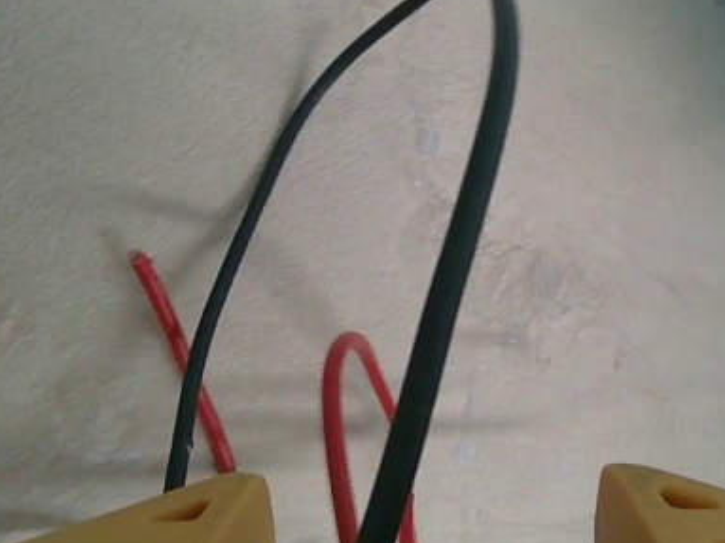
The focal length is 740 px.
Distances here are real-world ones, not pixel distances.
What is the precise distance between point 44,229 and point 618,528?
0.332 ft

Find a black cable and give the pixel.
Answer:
[459, 237]

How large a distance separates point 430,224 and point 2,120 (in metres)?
0.105

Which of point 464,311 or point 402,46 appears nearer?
point 402,46

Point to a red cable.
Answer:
(334, 417)

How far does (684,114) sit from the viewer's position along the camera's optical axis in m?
0.296

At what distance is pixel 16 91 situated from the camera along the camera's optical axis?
12.4 centimetres

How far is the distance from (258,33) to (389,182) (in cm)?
4.9

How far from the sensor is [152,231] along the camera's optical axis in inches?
5.57

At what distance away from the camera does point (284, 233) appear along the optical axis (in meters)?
0.163

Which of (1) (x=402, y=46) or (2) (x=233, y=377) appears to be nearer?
(2) (x=233, y=377)

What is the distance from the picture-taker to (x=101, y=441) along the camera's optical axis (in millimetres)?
138

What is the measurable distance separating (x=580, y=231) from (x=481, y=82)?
7.0 centimetres

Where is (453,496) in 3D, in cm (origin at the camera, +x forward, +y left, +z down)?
(20.8, -2.6, 6.3)

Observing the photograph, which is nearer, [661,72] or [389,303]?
[389,303]

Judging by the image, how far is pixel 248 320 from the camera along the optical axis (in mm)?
158

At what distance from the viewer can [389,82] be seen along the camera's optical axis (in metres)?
0.180

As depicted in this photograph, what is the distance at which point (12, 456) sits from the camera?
0.128 m

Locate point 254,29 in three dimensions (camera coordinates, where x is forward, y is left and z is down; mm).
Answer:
(153, 22, -51)
